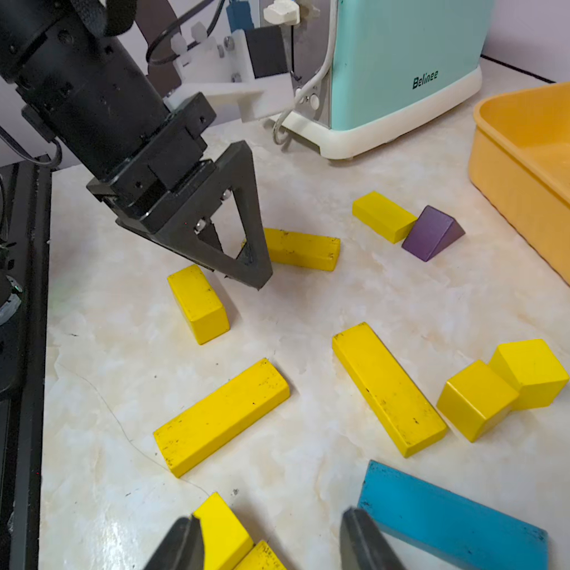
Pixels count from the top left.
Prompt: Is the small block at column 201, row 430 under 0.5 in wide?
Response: No

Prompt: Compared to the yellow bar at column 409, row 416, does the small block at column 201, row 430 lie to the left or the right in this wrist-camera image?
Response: Left

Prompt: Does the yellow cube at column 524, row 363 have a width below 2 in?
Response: Yes

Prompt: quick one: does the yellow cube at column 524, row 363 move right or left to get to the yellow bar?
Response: Left

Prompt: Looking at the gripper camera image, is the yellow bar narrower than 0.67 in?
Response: No

